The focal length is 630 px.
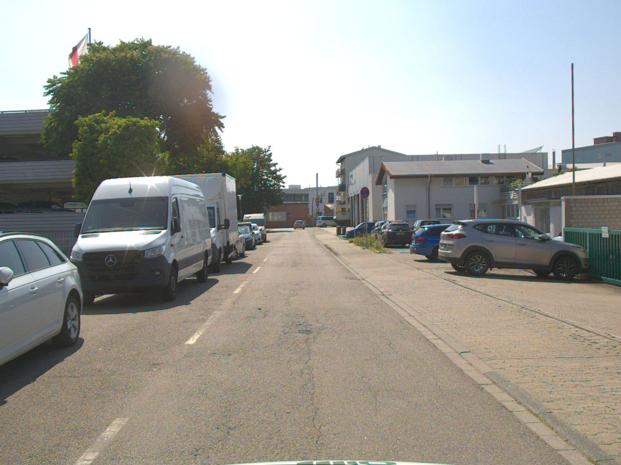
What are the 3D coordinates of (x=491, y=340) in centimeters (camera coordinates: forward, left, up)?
(849, -245, -140)

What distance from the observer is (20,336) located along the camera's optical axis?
6.32m

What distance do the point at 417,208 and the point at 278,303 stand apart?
45.7m

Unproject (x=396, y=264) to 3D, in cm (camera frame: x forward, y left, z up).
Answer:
(2324, -321, -112)

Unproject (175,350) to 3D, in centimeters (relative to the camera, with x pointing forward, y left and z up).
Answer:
(837, 180, -150)

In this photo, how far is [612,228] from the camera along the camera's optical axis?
58.1 feet

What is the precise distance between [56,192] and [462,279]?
129 feet

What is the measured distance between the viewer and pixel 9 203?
172 feet

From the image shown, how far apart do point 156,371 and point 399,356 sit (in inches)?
116

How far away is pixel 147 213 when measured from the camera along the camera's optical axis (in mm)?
14232

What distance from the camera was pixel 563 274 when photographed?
61.1 feet

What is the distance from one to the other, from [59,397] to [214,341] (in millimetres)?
2874

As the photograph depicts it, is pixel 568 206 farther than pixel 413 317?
Yes

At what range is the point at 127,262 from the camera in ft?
39.6

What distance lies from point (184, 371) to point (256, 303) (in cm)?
575

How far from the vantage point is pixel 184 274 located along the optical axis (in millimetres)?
13854

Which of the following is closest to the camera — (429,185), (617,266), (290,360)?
(290,360)

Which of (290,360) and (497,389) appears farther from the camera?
(290,360)

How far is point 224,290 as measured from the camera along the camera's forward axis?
51.9 feet

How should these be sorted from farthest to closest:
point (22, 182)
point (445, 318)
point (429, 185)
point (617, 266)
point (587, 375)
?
point (429, 185)
point (22, 182)
point (617, 266)
point (445, 318)
point (587, 375)

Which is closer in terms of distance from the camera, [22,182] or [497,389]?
[497,389]

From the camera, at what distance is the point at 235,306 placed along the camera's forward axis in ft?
40.9

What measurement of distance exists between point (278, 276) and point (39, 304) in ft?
42.3
